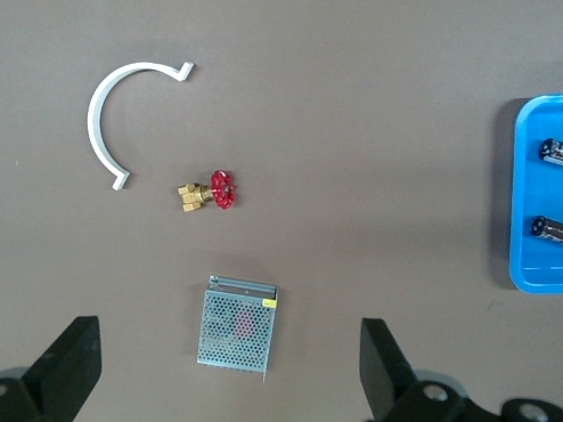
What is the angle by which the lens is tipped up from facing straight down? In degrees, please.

13 deg

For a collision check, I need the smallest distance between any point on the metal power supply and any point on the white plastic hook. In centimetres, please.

18 centimeters

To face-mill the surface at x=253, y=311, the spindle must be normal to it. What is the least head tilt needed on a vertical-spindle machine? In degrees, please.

2 deg

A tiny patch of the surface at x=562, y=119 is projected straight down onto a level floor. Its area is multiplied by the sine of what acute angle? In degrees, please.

86 deg

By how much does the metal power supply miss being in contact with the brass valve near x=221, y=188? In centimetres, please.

10 centimeters

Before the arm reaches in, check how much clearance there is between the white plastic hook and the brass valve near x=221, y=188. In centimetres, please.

7 centimeters

